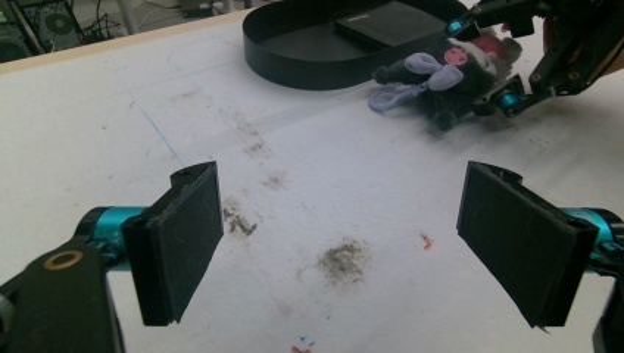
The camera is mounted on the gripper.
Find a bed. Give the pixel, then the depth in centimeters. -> Not in this picture.
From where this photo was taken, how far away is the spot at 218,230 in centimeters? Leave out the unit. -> 10
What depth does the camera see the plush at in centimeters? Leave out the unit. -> 25
